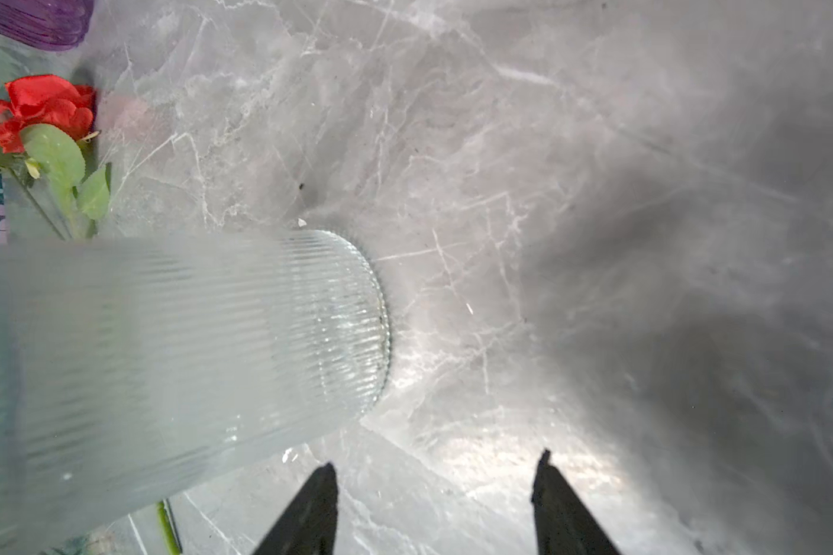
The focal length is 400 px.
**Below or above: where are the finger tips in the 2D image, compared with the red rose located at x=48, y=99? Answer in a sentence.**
The finger tips appear below the red rose located at x=48, y=99 in the 2D image.

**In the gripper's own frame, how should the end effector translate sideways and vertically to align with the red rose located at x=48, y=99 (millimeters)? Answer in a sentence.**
Aligning the claw with the red rose located at x=48, y=99 in the end effector's frame takes 316mm to the left and 49mm up.

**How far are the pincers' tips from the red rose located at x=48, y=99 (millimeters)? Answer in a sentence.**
The straight-line distance between the gripper tips and the red rose located at x=48, y=99 is 434mm.

